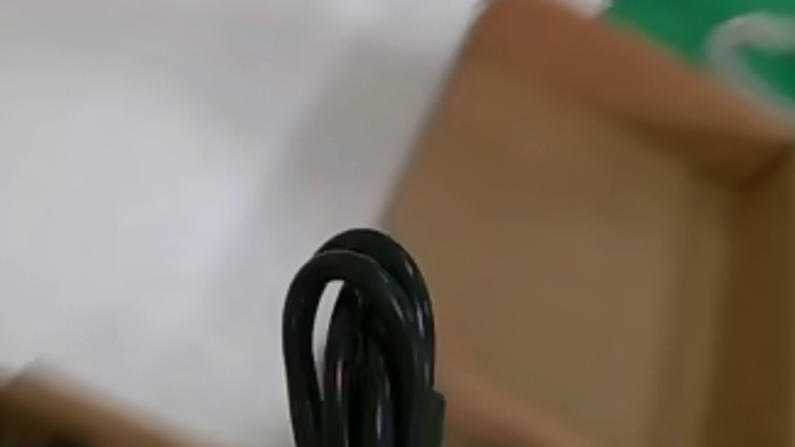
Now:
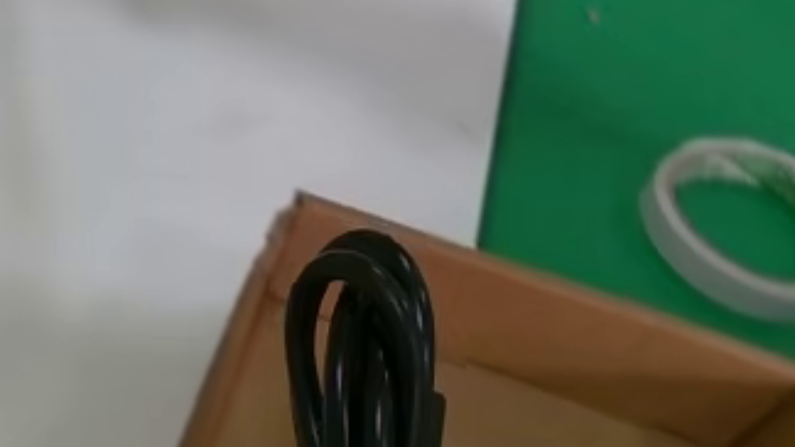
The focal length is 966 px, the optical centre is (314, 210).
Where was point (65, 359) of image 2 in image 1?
[342, 48]
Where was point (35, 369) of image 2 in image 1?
[325, 49]
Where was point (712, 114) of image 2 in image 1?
[762, 5]
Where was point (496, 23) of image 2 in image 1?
out of view
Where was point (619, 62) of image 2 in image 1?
out of view
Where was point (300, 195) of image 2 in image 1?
out of view
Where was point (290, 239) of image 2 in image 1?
out of view
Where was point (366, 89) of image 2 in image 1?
out of view
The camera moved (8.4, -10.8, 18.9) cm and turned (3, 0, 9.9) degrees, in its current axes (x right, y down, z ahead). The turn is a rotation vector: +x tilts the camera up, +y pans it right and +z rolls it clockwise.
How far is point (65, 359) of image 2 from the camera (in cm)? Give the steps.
Match in image 1: (342, 48)
Lens distortion: small
Without the rotation = (342, 48) rotated by (-3, 0, -9.9) degrees = (318, 97)
Parallax in y = 97 - 359 = -262 px
Pixels from centre = 97 - 210 = -113 px
Depth = (focal length * move down - pixels from centre * move ahead) / parallax = (966 * (-10.8) - (-113) * 18.9) / (-262) = (-10432.8 - (-2135.7)) / (-262) = -8297.1 / (-262) = 31.7 cm
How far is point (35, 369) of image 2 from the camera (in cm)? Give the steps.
Match in image 1: (325, 49)
Lens distortion: small
Without the rotation = (325, 49) rotated by (-3, 0, -9.9) degrees = (302, 101)
Parallax in y = 101 - 369 = -268 px
Pixels from centre = 101 - 210 = -109 px
Depth = (focal length * move down - pixels from centre * move ahead) / parallax = (966 * (-10.8) - (-109) * 18.9) / (-268) = (-10432.8 - (-2060.1)) / (-268) = -8372.7 / (-268) = 31.2 cm
